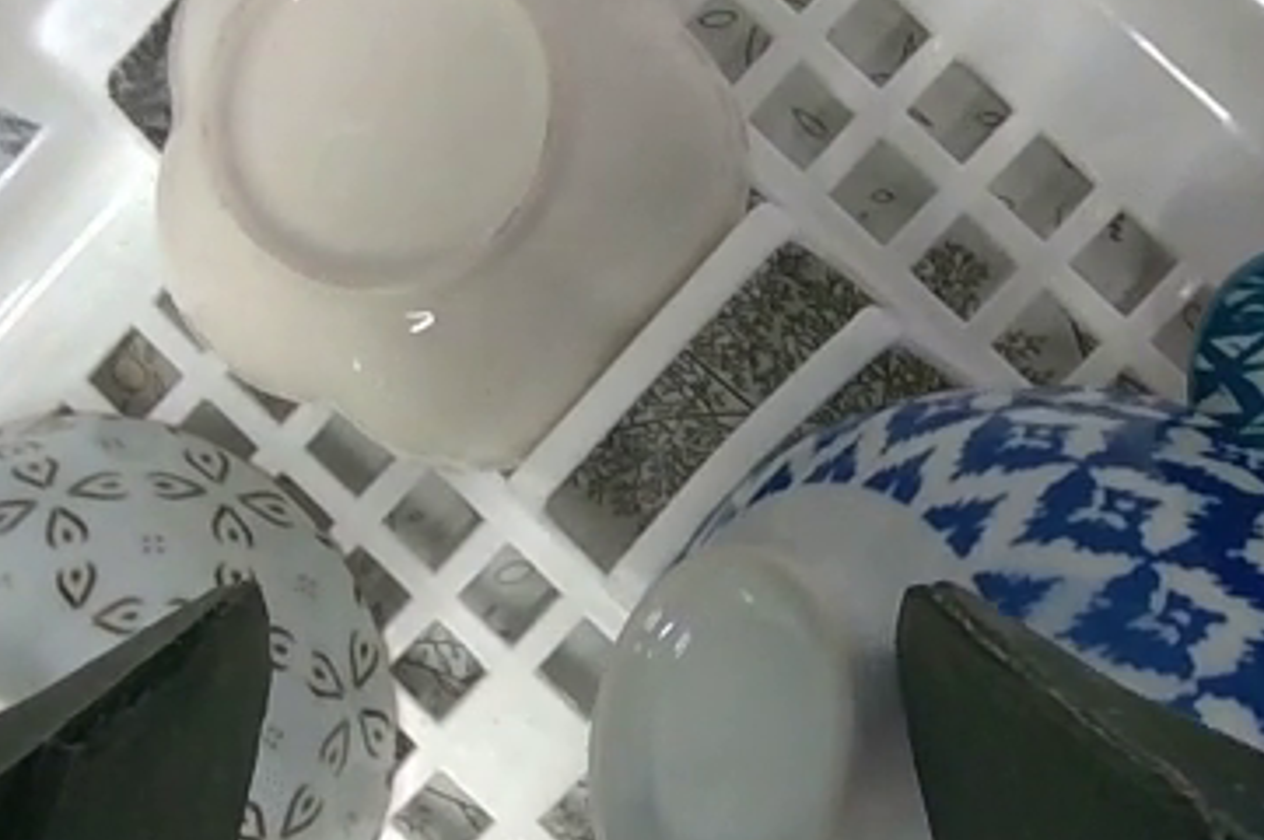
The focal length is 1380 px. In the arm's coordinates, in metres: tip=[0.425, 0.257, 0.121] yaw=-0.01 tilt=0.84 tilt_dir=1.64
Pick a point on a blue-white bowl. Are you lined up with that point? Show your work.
Blue-white bowl: pixel (1104, 565)
Where the gripper would land, going straight down: (634, 520)
Error right in the image ≈ 0.056 m
Error up in the image ≈ 0.005 m (measured in the arm's xy plane; from this camera angle, the point appears below the landing spot)
Image right, in the arm's axes = (cos(yaw), sin(yaw)) = (cos(-0.01), sin(-0.01)) = (1.000, -0.010)
Image up, in the arm's axes = (-sin(yaw), cos(yaw)) = (0.010, 1.000)
Move = error right × image right + error up × image up = 0.056 × (1.000, -0.010) + 0.005 × (0.010, 1.000) = (0.056, 0.004) m
New position = tip + move = (0.425, 0.257) + (0.056, 0.004) = (0.481, 0.261) m
Distance to move = √(0.056² + 0.004²) = 0.056 m
Lined up (within 0.02 m)? 0.056 ≥ 0.02, so no
